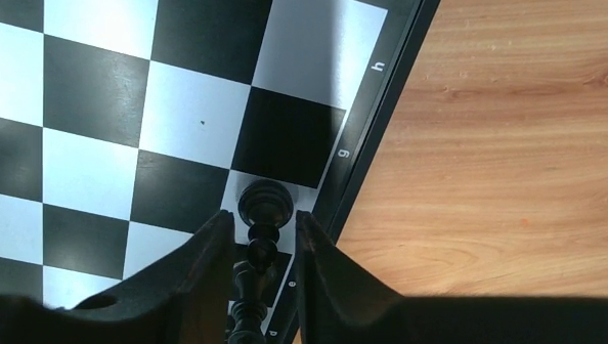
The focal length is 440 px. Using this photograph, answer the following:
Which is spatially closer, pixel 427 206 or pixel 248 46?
pixel 248 46

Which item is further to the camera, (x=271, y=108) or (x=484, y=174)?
(x=484, y=174)

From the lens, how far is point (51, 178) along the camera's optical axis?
150 millimetres

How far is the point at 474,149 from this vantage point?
17.2 cm

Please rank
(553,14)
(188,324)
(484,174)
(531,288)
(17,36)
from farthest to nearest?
(531,288), (484,174), (553,14), (17,36), (188,324)

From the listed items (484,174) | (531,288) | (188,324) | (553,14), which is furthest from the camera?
(531,288)

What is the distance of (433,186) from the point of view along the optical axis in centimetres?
18.0

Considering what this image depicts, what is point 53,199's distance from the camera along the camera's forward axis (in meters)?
0.154

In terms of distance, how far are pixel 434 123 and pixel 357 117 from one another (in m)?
0.037

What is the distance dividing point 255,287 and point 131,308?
0.093 m

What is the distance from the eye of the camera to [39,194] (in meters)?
0.153

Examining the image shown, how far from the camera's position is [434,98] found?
0.525 feet

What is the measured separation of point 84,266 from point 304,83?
115mm

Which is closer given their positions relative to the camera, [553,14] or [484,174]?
[553,14]

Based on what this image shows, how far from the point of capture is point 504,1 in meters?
0.144

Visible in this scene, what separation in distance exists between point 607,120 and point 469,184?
0.178ft

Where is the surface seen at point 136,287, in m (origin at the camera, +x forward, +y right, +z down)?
(0.081, -0.031, 0.021)

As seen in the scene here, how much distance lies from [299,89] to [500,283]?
0.465 feet

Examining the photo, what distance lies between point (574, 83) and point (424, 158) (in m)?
0.058

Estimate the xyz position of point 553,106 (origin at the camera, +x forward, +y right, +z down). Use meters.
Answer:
(0.164, 0.091, -0.024)

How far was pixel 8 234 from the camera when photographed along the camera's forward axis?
0.162m

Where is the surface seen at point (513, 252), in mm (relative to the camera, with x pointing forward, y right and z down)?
(201, 93, 36)

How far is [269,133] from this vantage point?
0.477ft
